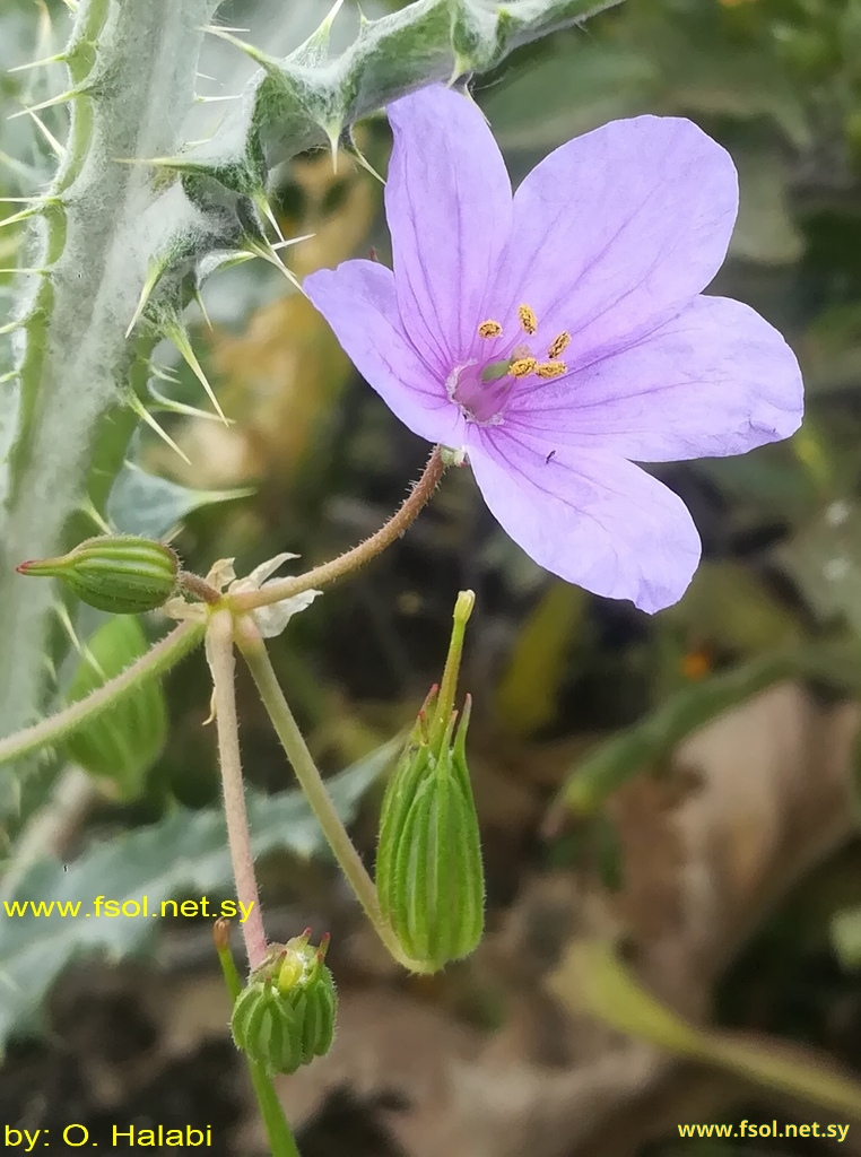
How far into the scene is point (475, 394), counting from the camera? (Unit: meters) 0.126 m
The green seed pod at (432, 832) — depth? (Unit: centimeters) 11.7 cm
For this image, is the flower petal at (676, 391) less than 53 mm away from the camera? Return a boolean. false
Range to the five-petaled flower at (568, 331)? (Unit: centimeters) 12.6 cm
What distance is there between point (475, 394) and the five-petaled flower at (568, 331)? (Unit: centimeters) 0.9 cm
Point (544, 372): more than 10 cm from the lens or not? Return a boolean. true
